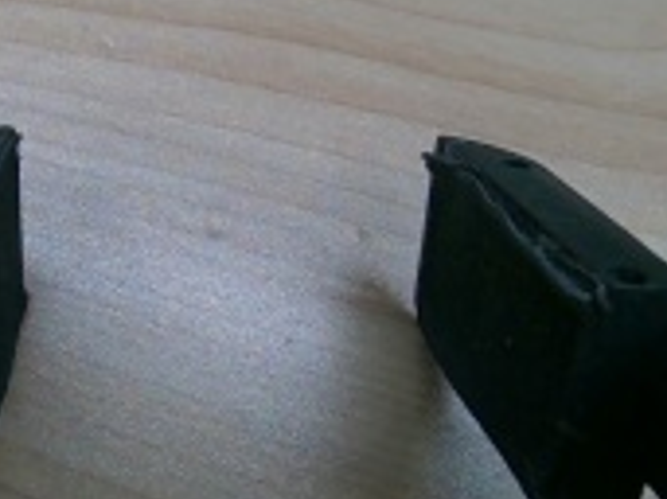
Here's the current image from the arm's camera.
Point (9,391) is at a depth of 9.8 centimetres.
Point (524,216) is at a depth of 8.2 centimetres.
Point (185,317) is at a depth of 10.7 centimetres.
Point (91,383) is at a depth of 10.1 centimetres.
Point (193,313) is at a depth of 10.8 centimetres.
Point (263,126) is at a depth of 12.2 centimetres.
